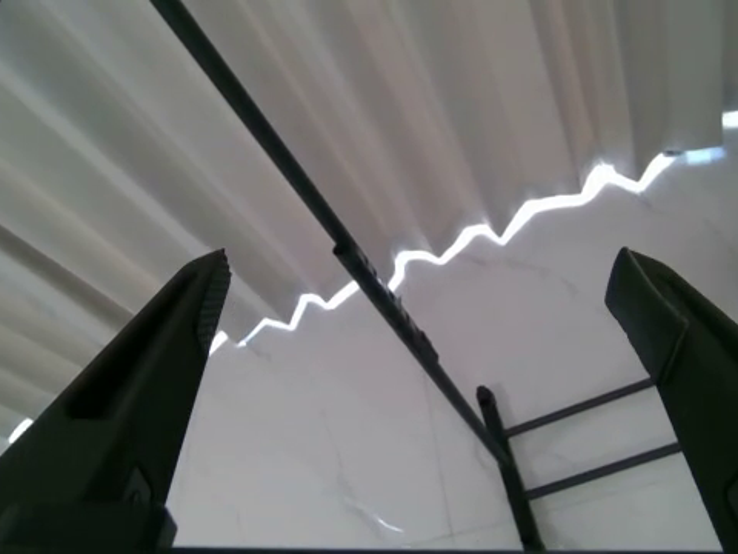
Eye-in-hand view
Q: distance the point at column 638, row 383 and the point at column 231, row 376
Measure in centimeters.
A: Close to 109.8 centimeters.
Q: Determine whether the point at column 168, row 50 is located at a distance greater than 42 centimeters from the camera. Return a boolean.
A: true
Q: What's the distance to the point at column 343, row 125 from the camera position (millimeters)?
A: 1038 millimeters from the camera.
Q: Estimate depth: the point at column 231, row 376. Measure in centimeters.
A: The point at column 231, row 376 sits about 151.8 centimeters away.
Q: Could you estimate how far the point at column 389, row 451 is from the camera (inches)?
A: Depth: 46.6 inches.
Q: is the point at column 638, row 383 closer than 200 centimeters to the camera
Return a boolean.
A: true
